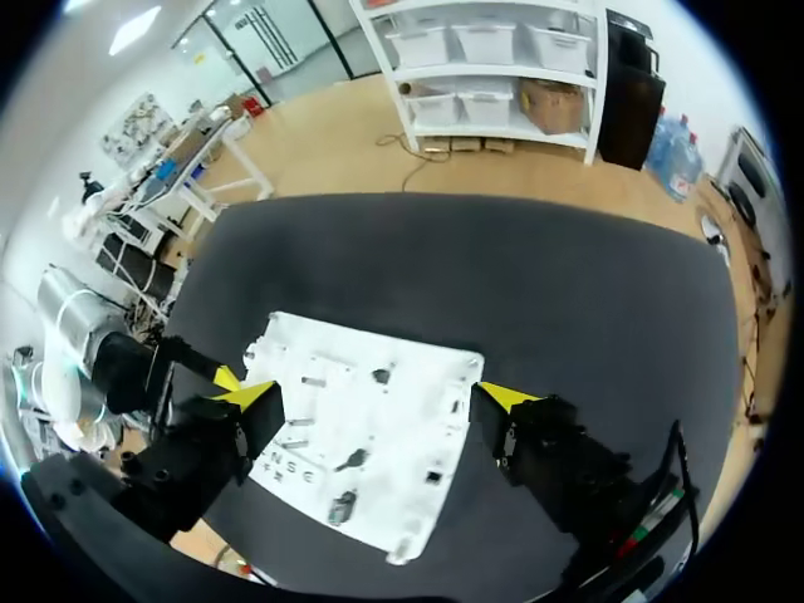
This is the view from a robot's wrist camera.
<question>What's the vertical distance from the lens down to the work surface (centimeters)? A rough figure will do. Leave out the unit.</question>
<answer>28</answer>
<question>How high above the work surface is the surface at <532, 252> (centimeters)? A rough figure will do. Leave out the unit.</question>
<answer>0</answer>
